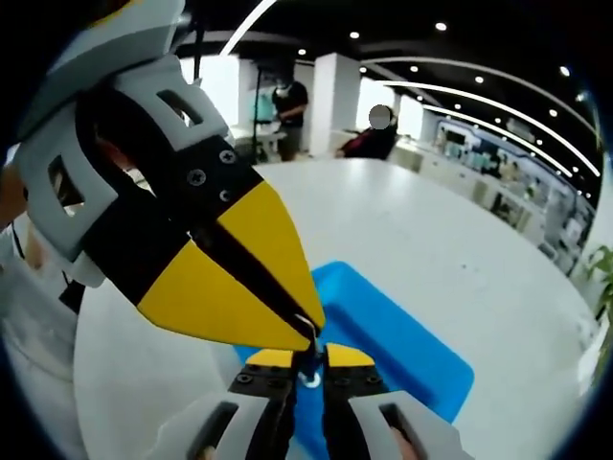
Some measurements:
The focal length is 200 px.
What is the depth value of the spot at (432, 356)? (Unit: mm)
Around 129 mm.

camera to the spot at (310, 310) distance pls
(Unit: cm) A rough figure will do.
Around 7 cm.

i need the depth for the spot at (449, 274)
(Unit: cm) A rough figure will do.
Around 28 cm.

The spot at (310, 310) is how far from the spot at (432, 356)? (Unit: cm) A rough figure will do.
Around 14 cm.

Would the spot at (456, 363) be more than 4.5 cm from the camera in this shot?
Yes.

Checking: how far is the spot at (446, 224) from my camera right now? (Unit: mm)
Around 434 mm.

